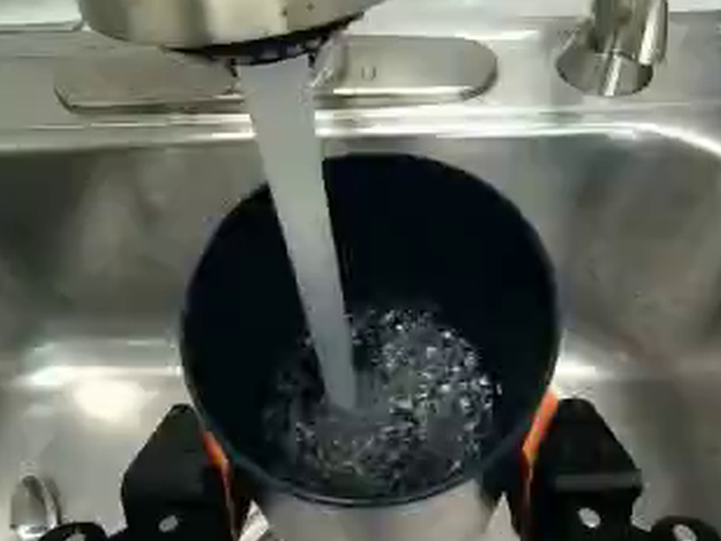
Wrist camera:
Q1. How much more distant from the viewpoint is the spot at (619, 138) than the spot at (348, 211)?
A1. 124 mm

Q2. how far away is the spot at (659, 346) from the camera in this shot
A2. 320 mm

Q3. If I'm looking through this camera, how far away is the spot at (425, 232)?
A3. 151 mm

Q4. The spot at (255, 255) is less than 300 mm from camera, true?
A4. Yes

Q5. If I drew a straight line from the spot at (348, 211) to the spot at (619, 138), how long would it be?
A5. 189 mm

